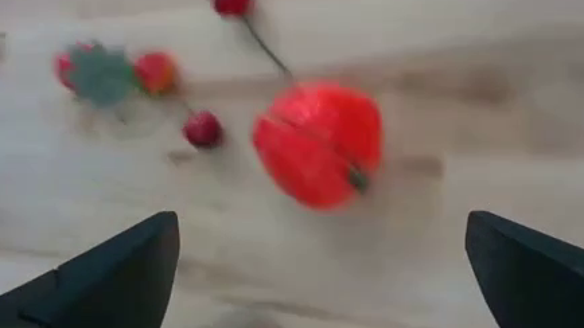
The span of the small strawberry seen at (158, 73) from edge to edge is 2.4 centimeters.
